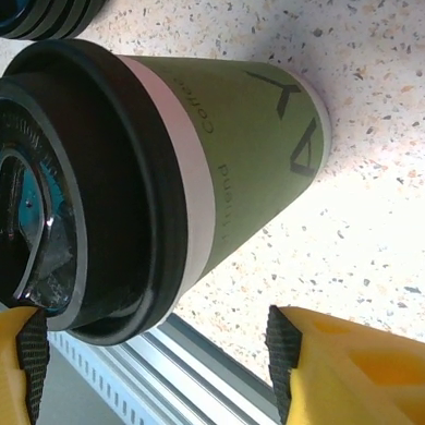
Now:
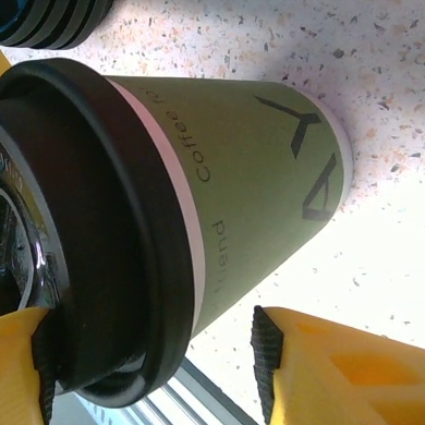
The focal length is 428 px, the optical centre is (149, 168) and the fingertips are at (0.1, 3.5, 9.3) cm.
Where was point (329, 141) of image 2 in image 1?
[309, 107]
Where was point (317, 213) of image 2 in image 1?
[303, 168]
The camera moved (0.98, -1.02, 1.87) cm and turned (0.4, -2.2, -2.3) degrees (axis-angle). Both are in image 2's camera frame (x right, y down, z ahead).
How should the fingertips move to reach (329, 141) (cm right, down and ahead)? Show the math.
Match in image 1: (309, 107)
Lens distortion: small
Without the rotation = (309, 107) rotated by (-0.4, 2.2, 2.3) degrees = (330, 116)
Parallax in y = 116 - 141 = -25 px
Pixels from centre = 116 - 168 = -52 px
Depth = (focal length * move down - pixels from centre * move ahead) / parallax = (428 * (-1.02) - (-52) * 1.87) / (-25) = (-436.56 - (-97.24)) / (-25) = -339.32 / (-25) = 13.6 cm
Right of the camera = (x - centre x) * depth / focal length = (329 - 149) * 13.6 / 428 = 5.7 cm
Down from the camera = (y - centre y) * depth / focal length = (141 - 168) * 13.6 / 428 = -0.9 cm
Offset = (right, down, depth) - fingertips = (5.7, -0.9, 13.6) - (0.1, 3.5, 9.3) = (5.6, -4.4, 4.3) cm
Between the fingers? no
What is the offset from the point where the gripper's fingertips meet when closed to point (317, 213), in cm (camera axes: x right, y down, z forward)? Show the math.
Match in image 1: (303, 168)
Lens distortion: small
Without the rotation = (303, 168) rotated by (-0.4, 2.2, 2.3) degrees = (322, 178)
Parallax in y = 178 - 213 = -35 px
Pixels from centre = 178 - 168 = 10 px
Depth = (focal length * move down - pixels from centre * move ahead) / parallax = (428 * (-1.02) - 10 * 1.87) / (-35) = (-436.56 - 18.7) / (-35) = -455.26 / (-35) = 13.0 cm
Right of the camera = (x - centre x) * depth / focal length = (317 - 149) * 13.0 / 428 = 5.1 cm
Down from the camera = (y - centre y) * depth / focal length = (213 - 168) * 13.0 / 428 = 1.4 cm
Offset = (right, down, depth) - fingertips = (5.1, 1.4, 13.0) - (0.1, 3.5, 9.3) = (5.0, -2.1, 3.7) cm
Between the fingers? no
